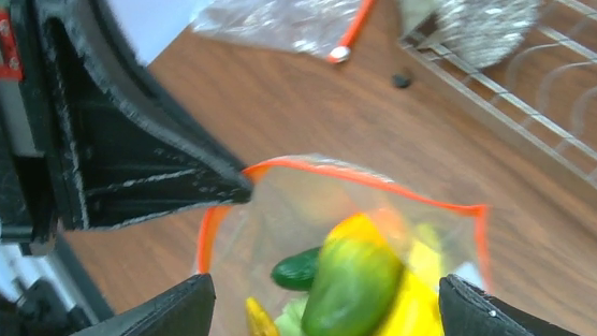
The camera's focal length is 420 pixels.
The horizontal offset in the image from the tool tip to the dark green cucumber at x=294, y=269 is 1 inch to the left.
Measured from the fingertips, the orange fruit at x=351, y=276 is 6 inches away.
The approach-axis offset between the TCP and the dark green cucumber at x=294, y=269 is 4 inches.
